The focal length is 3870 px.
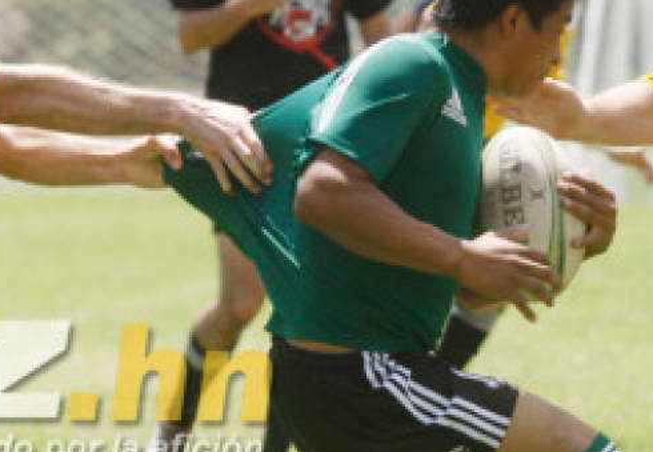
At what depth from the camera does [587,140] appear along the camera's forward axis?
1017 cm

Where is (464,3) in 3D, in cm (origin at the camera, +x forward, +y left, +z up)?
(856, -30, 49)

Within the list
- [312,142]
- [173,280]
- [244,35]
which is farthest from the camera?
[173,280]

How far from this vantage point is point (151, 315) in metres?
24.6

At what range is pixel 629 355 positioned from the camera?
21790 millimetres

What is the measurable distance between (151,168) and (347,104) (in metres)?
1.10

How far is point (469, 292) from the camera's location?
29.5 feet

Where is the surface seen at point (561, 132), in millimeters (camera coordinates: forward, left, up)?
(10251, -622, 247)

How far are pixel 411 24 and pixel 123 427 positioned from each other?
287 cm

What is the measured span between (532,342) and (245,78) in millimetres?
6315

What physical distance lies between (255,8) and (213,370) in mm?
1684

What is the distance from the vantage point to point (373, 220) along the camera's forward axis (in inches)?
320

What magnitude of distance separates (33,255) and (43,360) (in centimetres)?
868

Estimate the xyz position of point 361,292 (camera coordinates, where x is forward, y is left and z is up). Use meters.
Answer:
(8.64, -0.08, -0.15)

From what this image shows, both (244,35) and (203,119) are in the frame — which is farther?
(244,35)

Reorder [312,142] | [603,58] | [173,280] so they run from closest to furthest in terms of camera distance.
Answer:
1. [312,142]
2. [173,280]
3. [603,58]

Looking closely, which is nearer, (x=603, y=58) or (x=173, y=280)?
(x=173, y=280)

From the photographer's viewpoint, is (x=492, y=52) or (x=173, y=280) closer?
(x=492, y=52)

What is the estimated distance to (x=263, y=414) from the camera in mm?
18755

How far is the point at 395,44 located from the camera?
842cm

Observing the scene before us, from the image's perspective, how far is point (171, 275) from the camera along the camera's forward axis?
2804cm

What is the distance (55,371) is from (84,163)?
11308 millimetres

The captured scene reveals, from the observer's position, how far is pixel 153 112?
28.2 feet
